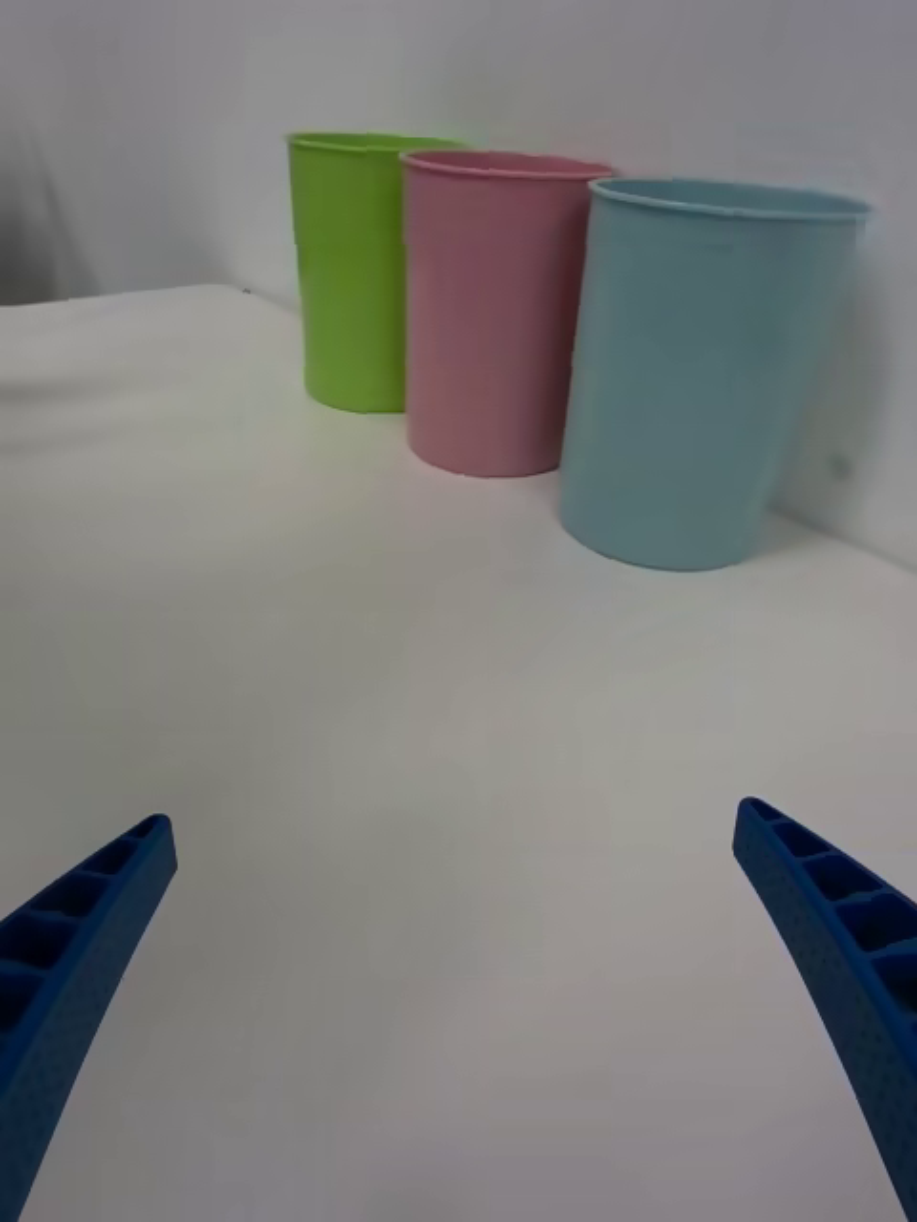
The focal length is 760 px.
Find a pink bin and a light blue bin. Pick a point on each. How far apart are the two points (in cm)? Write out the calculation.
Pink bin: at (495, 270), depth ≈ 53.0 cm
Light blue bin: at (696, 354), depth ≈ 43.2 cm
Difference across the image ≈ 14.5 cm
Depth difference = 53.0 - 43.2 = 9.8 cm
Straight-line distance = sqrt(difference across the image^2 + depth difference^2) = sqrt(14.5^2 + 9.8^2) = 17.5 cm
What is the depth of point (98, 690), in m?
0.39
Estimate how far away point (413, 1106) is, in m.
0.24
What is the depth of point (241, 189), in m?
0.98
